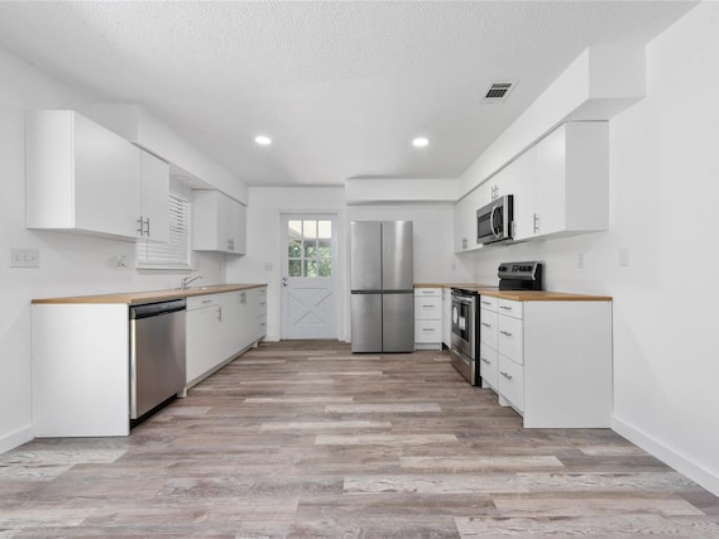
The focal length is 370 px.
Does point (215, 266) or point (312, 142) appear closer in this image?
point (312, 142)

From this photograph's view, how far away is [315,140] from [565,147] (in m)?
2.32

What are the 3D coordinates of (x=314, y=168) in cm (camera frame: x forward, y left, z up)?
(486, 58, 130)

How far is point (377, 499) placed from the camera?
1778mm

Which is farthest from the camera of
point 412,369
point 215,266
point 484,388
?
point 215,266

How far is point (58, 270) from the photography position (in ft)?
8.74

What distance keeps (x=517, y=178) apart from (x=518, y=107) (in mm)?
614

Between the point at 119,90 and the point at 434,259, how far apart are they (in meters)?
4.42

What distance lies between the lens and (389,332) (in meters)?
5.03

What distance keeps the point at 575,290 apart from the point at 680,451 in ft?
4.08

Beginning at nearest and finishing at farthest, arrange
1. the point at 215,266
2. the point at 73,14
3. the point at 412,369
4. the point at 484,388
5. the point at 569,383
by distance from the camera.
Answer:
the point at 73,14, the point at 569,383, the point at 484,388, the point at 412,369, the point at 215,266

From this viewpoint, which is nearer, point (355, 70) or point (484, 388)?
point (355, 70)

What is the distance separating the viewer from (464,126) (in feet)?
11.4

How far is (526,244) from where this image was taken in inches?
153

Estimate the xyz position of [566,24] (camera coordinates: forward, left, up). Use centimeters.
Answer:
(201, -113, 134)

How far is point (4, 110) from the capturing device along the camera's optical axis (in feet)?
7.60

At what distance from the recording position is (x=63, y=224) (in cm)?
244

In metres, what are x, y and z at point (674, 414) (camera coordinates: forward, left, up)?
(2.01, -1.74, -0.80)

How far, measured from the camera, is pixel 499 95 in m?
2.83

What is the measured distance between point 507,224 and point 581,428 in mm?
1816

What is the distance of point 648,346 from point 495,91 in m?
2.01

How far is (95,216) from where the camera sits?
2621 millimetres

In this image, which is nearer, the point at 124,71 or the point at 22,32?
the point at 22,32
